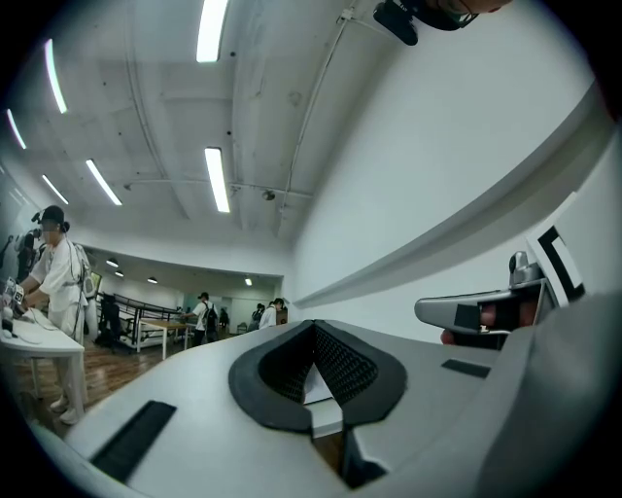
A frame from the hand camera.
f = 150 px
In the real scene, point (358, 124) and point (241, 150) are separated by 4.9 feet, point to point.
Weighing point (241, 150) against point (360, 148) for camera distance, the nearer is point (360, 148).
The camera sees point (358, 124) at a depth of 3.8 feet.
The depth offset of point (181, 306) relative to point (325, 235) is 7.2 feet.
The real-world distance between point (358, 319) and point (330, 299) is approximately 1.9 feet.
Between point (358, 319) and point (330, 299), the more distant from the lens is point (330, 299).
